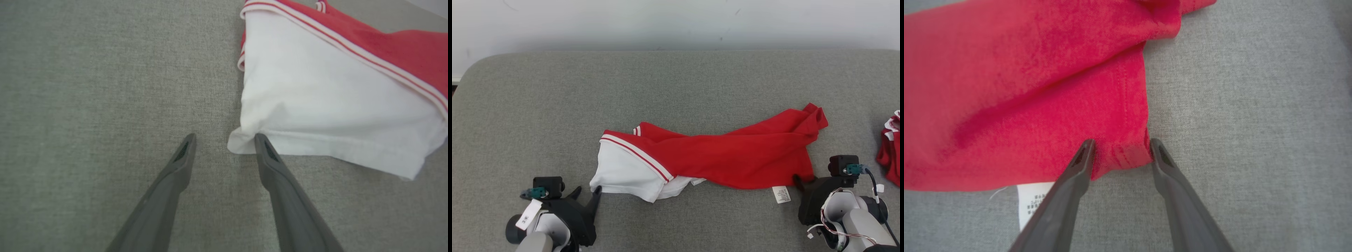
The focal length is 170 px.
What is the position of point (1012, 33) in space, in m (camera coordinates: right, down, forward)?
(-0.054, -0.043, 0.079)

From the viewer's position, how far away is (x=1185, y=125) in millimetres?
99

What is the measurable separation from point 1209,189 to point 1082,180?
2.58 inches

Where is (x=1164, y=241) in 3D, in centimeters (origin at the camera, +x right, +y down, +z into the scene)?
(1.9, 5.9, 8.6)

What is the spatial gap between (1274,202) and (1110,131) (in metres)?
0.094

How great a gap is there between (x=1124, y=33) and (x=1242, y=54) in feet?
0.259

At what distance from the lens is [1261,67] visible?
0.349 ft

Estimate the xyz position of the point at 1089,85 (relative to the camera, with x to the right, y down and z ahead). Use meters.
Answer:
(-0.023, -0.024, 0.102)

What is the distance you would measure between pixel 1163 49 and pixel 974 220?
0.511 feet

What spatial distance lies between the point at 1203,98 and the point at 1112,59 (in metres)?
0.060

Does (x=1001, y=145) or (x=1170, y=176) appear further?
(x=1001, y=145)

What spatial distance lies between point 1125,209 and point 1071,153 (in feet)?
0.137

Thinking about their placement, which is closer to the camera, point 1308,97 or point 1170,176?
point 1170,176

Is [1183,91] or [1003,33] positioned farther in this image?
[1183,91]

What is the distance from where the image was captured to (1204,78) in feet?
0.347

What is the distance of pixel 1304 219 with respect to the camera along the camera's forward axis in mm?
83

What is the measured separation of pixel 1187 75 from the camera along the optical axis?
4.22 inches

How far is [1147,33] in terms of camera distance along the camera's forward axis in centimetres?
9.4

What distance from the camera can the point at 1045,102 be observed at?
10.1 centimetres

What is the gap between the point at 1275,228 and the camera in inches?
3.28

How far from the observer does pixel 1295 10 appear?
12.1 centimetres
